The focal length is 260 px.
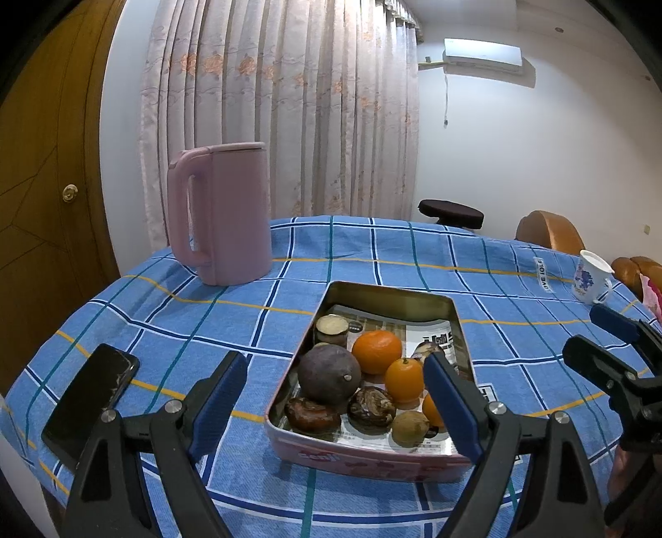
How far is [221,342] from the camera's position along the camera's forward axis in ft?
0.840

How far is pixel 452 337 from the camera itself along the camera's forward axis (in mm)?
254

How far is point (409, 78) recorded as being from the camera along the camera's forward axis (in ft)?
5.797

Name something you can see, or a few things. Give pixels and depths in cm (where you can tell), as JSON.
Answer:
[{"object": "purple passion fruit", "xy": [329, 373], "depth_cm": 17.8}, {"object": "pink metal tin", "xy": [364, 462], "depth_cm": 12.8}, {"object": "black phone", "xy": [89, 397]}, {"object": "pink kettle", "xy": [219, 215], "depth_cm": 32.6}, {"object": "white mug", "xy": [590, 277]}]

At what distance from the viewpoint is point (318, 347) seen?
19.8 cm

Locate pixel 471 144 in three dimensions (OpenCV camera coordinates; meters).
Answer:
(1.401, -1.429, 2.011)

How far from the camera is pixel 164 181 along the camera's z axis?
679 millimetres

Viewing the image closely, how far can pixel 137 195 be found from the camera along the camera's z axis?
2.118 feet

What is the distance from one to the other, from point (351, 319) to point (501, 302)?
0.260m

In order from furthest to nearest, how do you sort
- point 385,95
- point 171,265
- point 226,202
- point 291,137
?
point 385,95, point 291,137, point 171,265, point 226,202

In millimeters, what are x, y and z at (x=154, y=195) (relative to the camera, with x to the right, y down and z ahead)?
(-611, -305, 673)

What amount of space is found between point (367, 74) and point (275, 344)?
74.36 inches

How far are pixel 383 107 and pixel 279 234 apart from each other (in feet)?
6.108

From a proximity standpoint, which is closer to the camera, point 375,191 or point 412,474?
point 412,474

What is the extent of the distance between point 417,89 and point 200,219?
263.9cm

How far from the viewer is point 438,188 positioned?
7.876 ft

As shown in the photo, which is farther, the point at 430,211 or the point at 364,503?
the point at 430,211

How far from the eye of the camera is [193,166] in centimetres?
26.1
